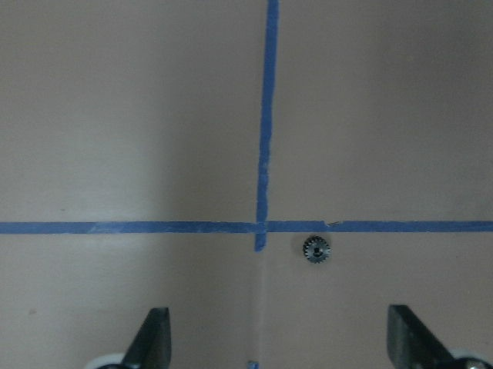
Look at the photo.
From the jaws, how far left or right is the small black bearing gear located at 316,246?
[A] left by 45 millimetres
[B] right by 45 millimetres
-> [B]
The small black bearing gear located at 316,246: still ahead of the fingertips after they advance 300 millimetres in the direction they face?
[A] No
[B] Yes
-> [A]
